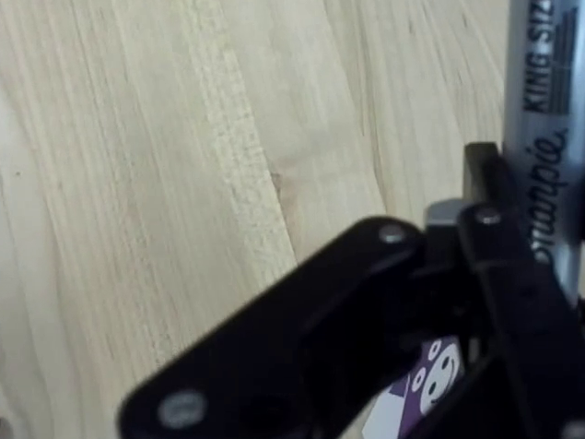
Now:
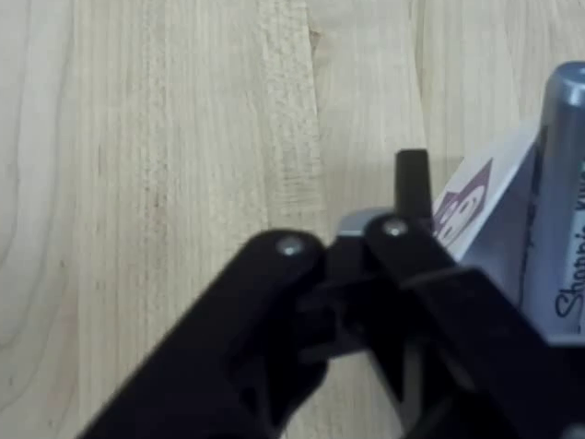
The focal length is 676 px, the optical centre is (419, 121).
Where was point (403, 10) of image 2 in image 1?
[356, 129]
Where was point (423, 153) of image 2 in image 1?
moved
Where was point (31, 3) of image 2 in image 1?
[9, 216]
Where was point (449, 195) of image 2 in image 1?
hidden
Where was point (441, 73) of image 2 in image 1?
[402, 182]
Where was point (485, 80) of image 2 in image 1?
[445, 179]
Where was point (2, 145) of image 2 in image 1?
[21, 354]
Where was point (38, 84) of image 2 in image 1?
[37, 291]
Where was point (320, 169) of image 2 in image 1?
hidden
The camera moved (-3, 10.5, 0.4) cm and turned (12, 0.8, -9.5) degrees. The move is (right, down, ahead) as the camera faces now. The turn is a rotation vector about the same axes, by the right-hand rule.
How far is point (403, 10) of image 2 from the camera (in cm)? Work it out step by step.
Match in image 1: (356, 129)
Lens distortion: small
Corrected for the turn = (356, 129) rotated by (-12, -0.8, 9.5) degrees = (332, 261)
Disparity in y = 261 − 10 = 251 px
Pixels from centre = 261 − 121 = 140 px
Depth = (focal length × move down − pixels from centre × move ahead) / disparity = (676 × 10.5 − 140 × 0.4) / 251 = (7098 − 56) / 251 = 7042 / 251 = 28.1 cm
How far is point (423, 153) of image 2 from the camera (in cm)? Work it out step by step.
Match in image 1: it moved, so can't triangulate
Depth ≈ 15.7 cm
